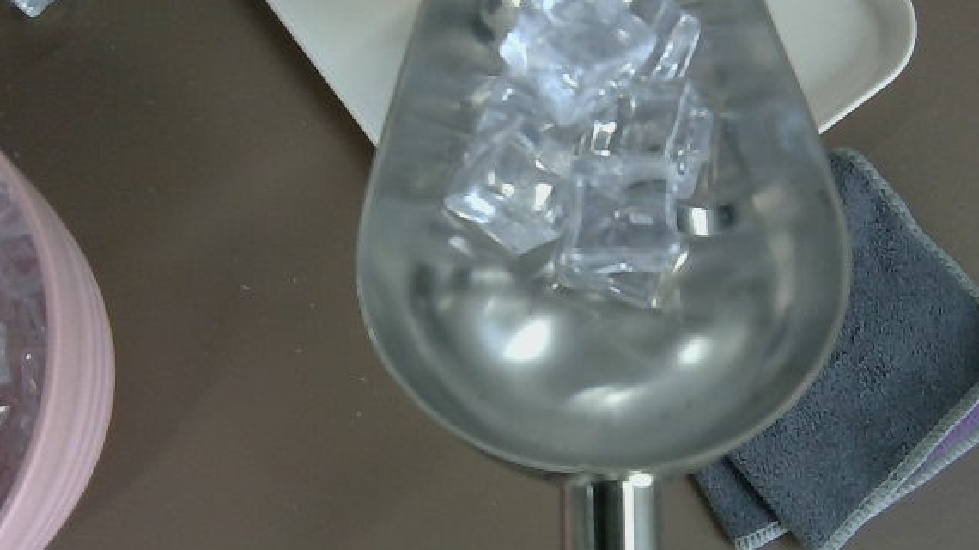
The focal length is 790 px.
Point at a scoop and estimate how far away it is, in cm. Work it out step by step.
Location: (605, 396)
Edge pixels: (373, 340), (832, 340)
Size in pixels = 832 - 373 = 459 px
True size ≈ 8.9 cm
Distance from the camera = focal length · true size / size in pixels = 790 · 8.9 / 459 = 15.3 cm
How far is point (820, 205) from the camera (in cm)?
18.7
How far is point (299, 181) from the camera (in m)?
0.337
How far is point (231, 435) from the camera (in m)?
0.317
